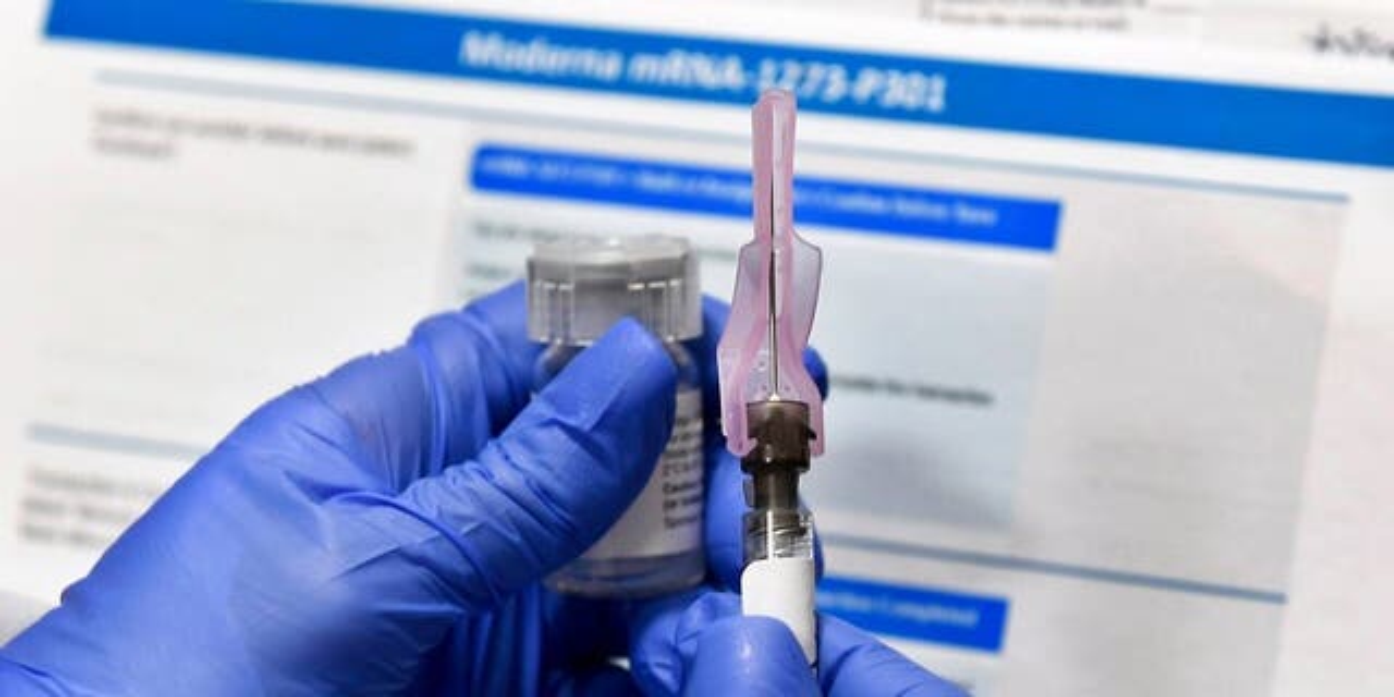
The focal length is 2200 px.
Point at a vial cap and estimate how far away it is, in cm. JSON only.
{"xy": [613, 288], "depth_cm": 26.0}
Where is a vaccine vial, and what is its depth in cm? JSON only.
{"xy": [571, 327], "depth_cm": 26.3}
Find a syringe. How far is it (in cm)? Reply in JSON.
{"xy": [774, 382], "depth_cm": 24.9}
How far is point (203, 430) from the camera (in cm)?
32.0
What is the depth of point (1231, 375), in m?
0.29
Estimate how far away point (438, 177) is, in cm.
31.8
